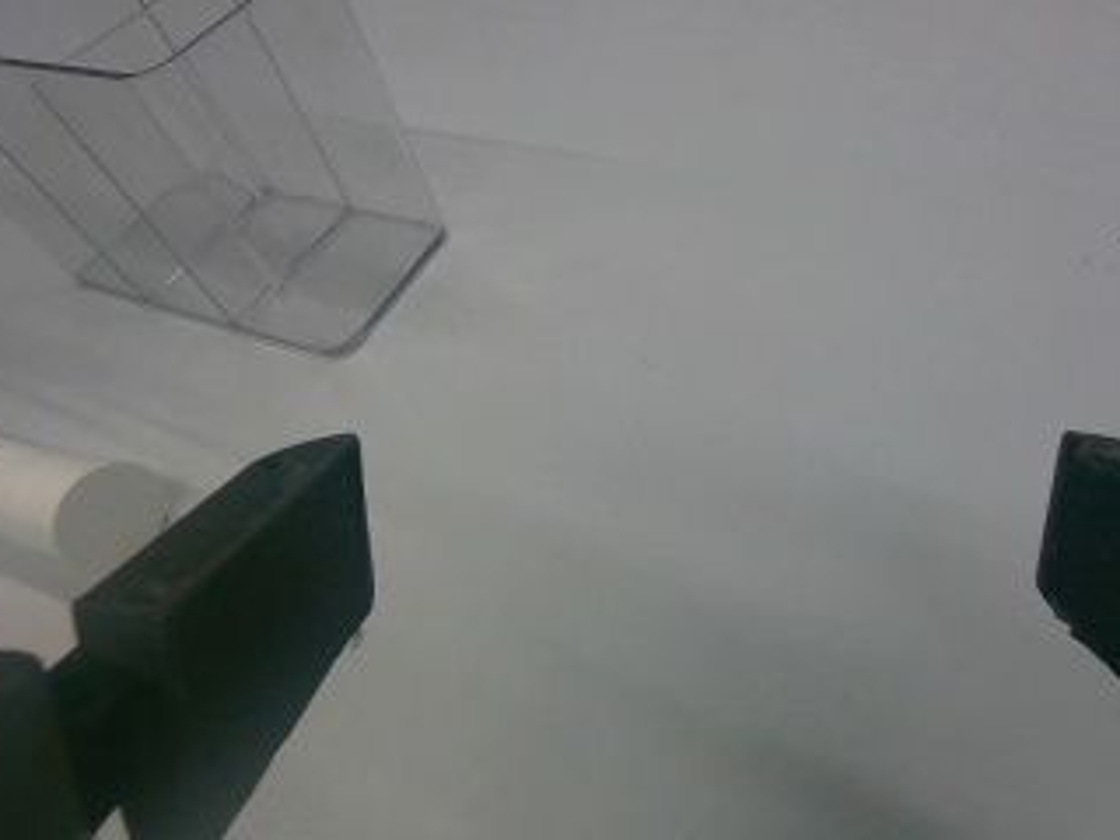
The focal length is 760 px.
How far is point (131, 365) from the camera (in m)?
0.231
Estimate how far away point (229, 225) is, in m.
0.179
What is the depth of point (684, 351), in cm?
19.9
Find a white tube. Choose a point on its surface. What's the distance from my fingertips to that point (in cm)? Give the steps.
Where the fingertips would meet: pixel (692, 463), depth ≈ 11.2 cm
White tube: pixel (75, 505), depth ≈ 17.0 cm
Forward = object depth − fingertip depth = 17.0 − 11.2 = 5.8 cm
Right of the fingertips ≈ -13.4 cm
Down from the fingertips ≈ 1.3 cm
Straight-line distance = √(forward² + right² + down²) = √(5.8² + (-13.4)² + 1.3²) = 14.7 cm
